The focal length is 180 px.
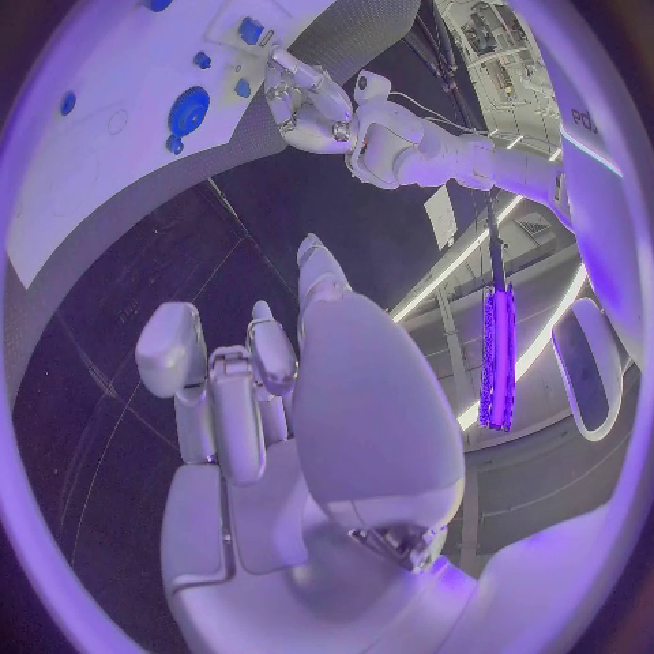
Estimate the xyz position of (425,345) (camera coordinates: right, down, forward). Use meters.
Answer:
(1.792, 0.248, 2.839)

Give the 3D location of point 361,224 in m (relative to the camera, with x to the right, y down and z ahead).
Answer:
(0.248, -0.499, 1.032)

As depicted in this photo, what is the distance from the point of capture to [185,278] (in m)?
0.685

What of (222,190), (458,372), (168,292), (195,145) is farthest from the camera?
(458,372)

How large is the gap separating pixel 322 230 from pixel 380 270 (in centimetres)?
45.6

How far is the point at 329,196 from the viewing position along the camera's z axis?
3.079 feet

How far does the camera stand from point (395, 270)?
1.200 meters

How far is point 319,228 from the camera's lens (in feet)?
3.354

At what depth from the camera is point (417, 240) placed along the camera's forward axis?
1100mm

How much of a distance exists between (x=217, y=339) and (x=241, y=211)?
1.921 feet

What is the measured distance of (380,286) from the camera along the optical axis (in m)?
1.252

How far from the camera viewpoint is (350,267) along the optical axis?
1165 millimetres

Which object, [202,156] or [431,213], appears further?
[431,213]

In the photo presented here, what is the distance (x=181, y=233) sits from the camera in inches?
25.95

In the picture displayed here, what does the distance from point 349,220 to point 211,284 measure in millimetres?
805

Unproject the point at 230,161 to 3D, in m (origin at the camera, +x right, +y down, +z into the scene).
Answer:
(-0.231, -0.343, 0.369)

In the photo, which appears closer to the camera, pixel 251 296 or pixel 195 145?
pixel 195 145

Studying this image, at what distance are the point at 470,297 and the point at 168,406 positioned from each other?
3774mm

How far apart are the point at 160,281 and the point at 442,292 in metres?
3.388

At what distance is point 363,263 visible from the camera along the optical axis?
1.160 metres

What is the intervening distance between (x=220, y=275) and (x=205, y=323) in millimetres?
209

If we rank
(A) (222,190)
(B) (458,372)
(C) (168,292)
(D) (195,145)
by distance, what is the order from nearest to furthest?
(D) (195,145) < (C) (168,292) < (A) (222,190) < (B) (458,372)

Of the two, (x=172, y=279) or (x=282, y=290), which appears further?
(x=282, y=290)
